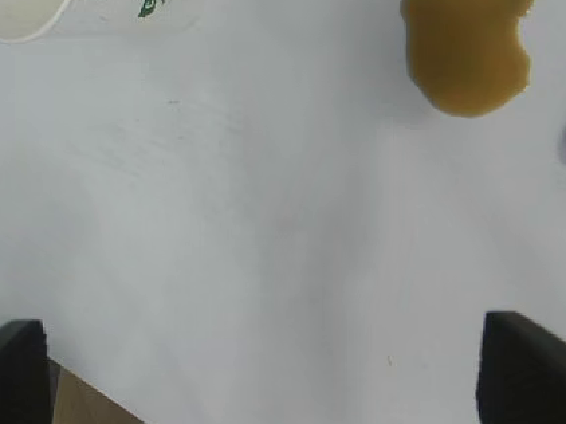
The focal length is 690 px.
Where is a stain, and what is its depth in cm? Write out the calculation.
Position in the image: (464, 24)
Edge pixels: (401, 0), (533, 4)
Size in the image = sqrt((533 - 401)^2 + (4 - 0)^2) = 132 px
Real size ≈ 6.0 cm
Depth = focal length * real size / size in the image = 690 * 6.0 / 132 = 31.4 cm
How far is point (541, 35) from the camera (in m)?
0.309
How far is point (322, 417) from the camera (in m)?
0.376
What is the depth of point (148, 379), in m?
0.433
